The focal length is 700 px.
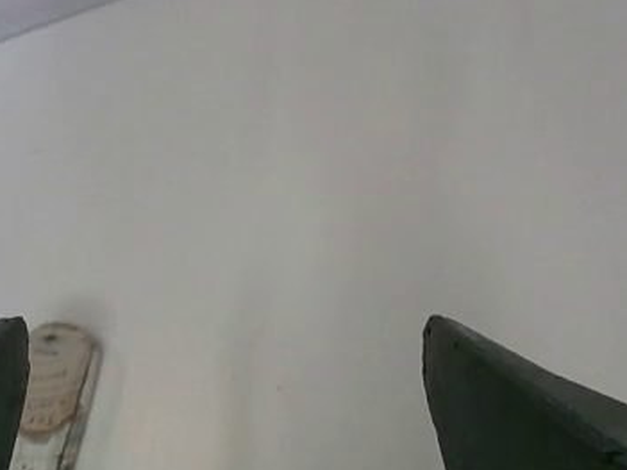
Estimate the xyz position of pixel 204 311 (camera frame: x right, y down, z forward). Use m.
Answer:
(-0.075, 0.053, 0.474)

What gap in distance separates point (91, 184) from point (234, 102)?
13.9 centimetres

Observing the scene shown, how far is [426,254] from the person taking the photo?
0.441 m

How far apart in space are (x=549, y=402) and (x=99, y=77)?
617mm

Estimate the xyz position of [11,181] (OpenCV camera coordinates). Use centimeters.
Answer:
(-27.6, -4.9, 61.3)

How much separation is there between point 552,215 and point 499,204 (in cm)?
3.1

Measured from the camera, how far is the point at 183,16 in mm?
643

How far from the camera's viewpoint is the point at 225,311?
0.468 meters

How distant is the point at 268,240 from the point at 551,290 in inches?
7.21

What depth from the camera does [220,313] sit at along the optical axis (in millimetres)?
469

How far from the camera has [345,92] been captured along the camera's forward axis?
0.529 metres

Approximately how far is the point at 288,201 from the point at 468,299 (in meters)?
0.147

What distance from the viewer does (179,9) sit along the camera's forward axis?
650mm

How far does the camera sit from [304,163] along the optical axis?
1.670 feet

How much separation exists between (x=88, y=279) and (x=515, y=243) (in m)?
0.307

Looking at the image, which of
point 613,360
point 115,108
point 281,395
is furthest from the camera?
point 115,108

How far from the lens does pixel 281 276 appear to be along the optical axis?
46.8 cm

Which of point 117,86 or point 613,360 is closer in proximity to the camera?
point 613,360

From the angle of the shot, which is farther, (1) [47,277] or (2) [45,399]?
(1) [47,277]

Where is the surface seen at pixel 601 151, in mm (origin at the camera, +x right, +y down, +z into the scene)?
(169, -50, 439)

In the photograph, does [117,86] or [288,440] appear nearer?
[288,440]

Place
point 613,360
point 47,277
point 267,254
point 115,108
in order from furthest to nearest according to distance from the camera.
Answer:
point 115,108 → point 47,277 → point 267,254 → point 613,360

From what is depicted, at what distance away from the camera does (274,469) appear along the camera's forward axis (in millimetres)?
404
